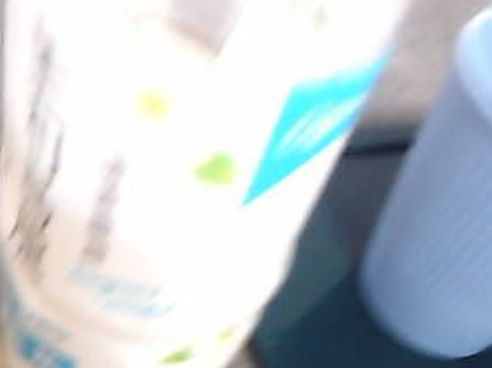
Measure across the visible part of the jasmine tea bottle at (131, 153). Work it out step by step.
Real size ≈ 6.1 cm
Opposite edges: (2, 147), (333, 164)
Size in pixels = sqrt((333 - 2)^2 + (164 - 147)^2) = 331 px
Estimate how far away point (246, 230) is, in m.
0.134
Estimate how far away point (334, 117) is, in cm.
12.3
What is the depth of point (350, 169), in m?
0.345
